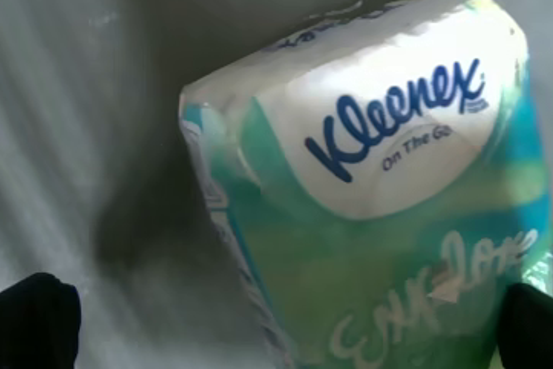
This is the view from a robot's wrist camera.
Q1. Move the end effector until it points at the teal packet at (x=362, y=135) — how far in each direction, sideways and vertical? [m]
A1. right: 0.012 m, up: 0.039 m

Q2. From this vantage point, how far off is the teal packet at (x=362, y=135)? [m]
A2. 0.073 m

